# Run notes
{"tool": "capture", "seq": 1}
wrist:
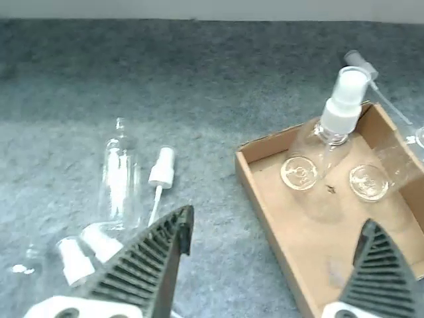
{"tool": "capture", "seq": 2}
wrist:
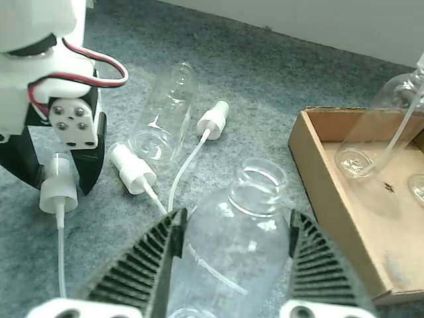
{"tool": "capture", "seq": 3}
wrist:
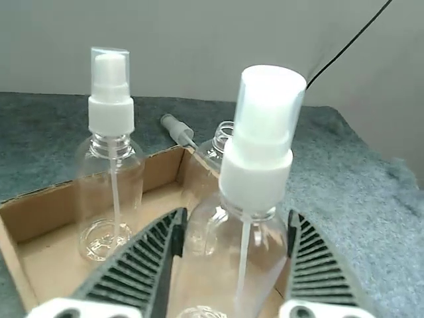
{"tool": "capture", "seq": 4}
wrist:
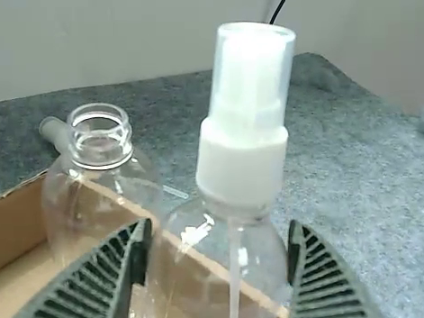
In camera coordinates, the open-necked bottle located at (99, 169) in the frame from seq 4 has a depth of 5.2 inches.
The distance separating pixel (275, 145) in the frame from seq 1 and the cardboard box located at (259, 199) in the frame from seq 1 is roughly 2.6 inches.
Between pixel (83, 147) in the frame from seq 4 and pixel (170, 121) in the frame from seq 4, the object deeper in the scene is pixel (170, 121) in the frame from seq 4.
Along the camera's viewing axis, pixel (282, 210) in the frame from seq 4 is 10.3 inches out.
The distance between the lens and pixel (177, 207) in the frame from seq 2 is 9.0 inches.
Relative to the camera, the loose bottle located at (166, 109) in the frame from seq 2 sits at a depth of 11.6 inches.
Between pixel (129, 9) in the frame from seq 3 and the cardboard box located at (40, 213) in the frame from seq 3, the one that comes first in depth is the cardboard box located at (40, 213) in the frame from seq 3.
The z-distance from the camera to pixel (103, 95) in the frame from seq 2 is 11.5 inches.
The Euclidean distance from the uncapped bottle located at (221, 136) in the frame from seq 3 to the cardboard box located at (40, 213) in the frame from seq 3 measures 5.4 inches.
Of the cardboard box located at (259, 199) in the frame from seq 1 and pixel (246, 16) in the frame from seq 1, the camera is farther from pixel (246, 16) in the frame from seq 1.
